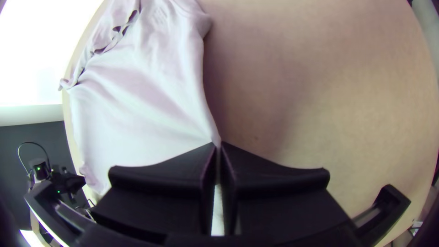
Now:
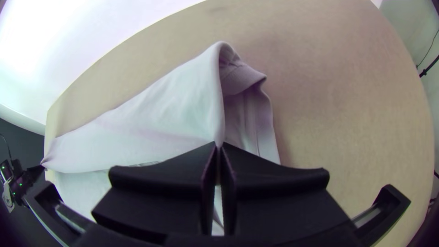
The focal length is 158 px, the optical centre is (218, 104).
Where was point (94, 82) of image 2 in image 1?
[97, 19]
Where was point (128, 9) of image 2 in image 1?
out of view
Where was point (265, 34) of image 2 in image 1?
out of view
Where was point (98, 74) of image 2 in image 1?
[99, 13]
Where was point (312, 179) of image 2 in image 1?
on the gripper
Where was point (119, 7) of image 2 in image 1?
out of view
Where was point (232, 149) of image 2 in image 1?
on the gripper
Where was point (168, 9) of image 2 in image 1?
out of view
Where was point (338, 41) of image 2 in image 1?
out of view
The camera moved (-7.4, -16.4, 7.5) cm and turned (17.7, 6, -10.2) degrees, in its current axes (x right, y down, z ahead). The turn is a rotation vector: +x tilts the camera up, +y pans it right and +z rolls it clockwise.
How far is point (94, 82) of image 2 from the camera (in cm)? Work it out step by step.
Same point in image 1: (97, 19)
Lens distortion: too large to triangulate
Depth by eye ≈ 26.8 cm
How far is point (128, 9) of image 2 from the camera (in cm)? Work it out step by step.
Same point in image 1: out of view, so can't triangulate
Depth by eye ≈ 22.9 cm
